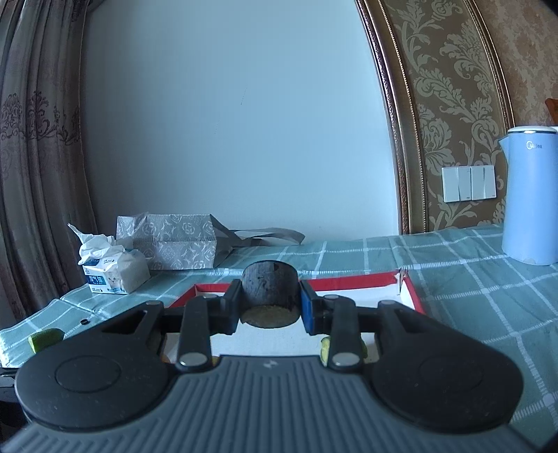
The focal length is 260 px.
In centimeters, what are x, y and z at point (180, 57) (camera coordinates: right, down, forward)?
(-31.7, -59.0, 75.8)

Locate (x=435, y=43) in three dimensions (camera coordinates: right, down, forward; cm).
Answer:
(44.1, -47.4, 45.7)

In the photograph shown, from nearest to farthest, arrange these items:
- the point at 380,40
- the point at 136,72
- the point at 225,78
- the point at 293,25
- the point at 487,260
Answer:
the point at 487,260 → the point at 380,40 → the point at 293,25 → the point at 225,78 → the point at 136,72

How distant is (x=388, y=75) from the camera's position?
515 millimetres

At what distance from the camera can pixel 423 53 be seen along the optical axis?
1.566 feet

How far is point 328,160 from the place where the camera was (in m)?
0.693

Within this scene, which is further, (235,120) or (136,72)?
(136,72)

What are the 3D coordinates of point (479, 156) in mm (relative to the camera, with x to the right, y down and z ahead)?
(546, -169, 495)

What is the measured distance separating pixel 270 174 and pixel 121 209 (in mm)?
675

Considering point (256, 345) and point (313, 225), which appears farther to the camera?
point (313, 225)

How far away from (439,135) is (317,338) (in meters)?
0.569

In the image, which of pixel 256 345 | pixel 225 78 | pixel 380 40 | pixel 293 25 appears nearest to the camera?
pixel 256 345

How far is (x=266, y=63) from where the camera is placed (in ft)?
2.226

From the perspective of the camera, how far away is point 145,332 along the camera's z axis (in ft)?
0.219

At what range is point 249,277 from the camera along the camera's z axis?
4.94 inches

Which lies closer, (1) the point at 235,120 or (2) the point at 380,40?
(2) the point at 380,40

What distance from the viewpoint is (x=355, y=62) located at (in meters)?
0.592

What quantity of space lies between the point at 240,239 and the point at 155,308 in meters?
0.566

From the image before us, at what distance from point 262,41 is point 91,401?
0.863 meters

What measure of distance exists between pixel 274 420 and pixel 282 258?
0.500 meters

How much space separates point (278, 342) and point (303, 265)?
0.756 ft

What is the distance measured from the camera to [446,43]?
1.460ft

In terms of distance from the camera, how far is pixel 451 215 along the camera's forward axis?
0.554 m
